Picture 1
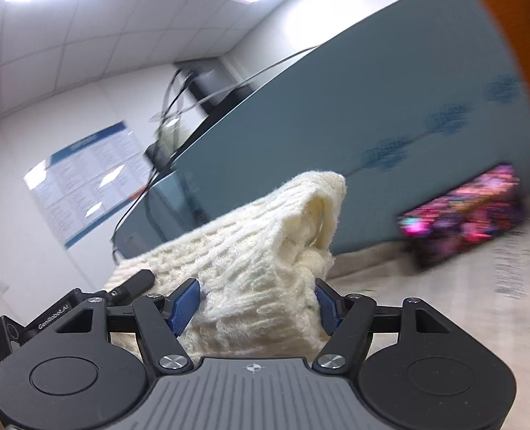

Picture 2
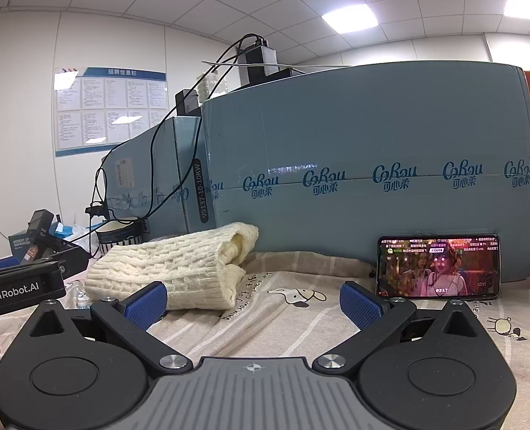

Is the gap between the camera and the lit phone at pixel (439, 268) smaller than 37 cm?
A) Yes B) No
A
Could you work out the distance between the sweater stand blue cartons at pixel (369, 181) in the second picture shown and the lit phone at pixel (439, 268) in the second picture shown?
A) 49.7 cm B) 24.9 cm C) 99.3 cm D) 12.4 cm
D
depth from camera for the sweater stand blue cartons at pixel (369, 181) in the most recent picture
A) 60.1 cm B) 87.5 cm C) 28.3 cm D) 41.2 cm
C
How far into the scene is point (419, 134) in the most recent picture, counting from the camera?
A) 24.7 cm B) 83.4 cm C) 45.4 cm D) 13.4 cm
A
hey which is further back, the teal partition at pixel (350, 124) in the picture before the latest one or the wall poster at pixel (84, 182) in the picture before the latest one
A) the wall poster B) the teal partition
A
